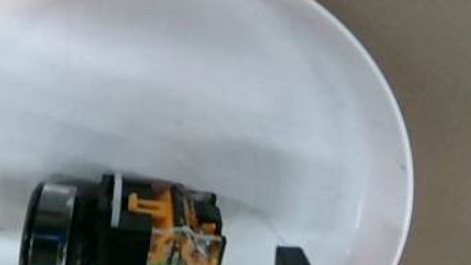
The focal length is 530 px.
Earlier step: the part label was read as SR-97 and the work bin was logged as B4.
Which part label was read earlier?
SR-97

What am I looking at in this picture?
It's a close view of a black and orange part with a shiny round end, lying on a white surface with a curved rim.

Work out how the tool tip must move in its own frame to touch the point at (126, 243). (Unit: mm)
Right: 0 mm, up: 1 mm, forward: 8 mm.

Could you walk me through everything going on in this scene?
A white, round-edged surface that looks like a plate or shallow tray fills most of the view, with a plain brownish surface beyond its rim. Near the bottom, a black and orange component with a shiny dark round end lies on its side on the white surface. A small dark shape also pokes in at the bottom edge.

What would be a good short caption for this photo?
A black and orange component resting on a white, round-edged surface.

